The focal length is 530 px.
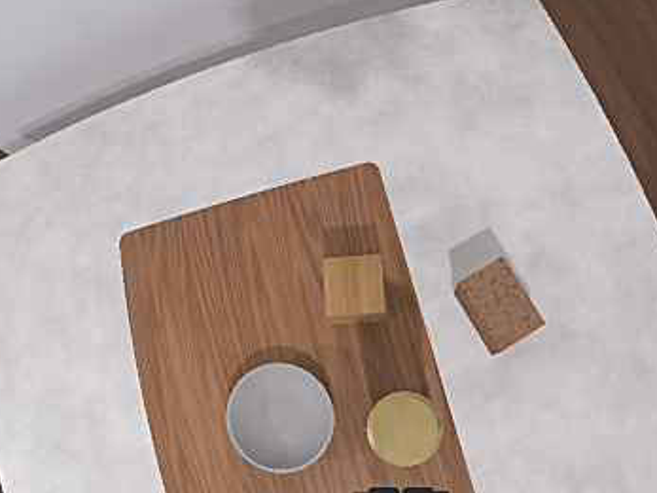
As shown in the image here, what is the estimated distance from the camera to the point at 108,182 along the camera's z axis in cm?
58.6

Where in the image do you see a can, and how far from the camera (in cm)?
(404,429), 34.4 cm

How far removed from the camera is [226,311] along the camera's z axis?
1.717ft

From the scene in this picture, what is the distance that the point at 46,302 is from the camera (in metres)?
0.556

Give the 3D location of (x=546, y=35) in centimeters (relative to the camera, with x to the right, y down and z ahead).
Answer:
(25.7, -26.0, 57.0)

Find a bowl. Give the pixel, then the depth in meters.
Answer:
[281, 418], 0.484 meters

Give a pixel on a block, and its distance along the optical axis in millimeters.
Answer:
[355, 289], 460 millimeters

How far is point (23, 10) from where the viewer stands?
1.742 ft

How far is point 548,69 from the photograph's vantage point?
0.556m

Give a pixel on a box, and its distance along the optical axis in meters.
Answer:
(498, 306), 0.440 meters

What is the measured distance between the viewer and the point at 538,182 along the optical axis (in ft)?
1.703

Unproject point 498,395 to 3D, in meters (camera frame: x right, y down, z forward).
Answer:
(0.158, 0.141, 0.467)

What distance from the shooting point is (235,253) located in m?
0.539

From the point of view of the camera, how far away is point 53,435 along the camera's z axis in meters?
0.512
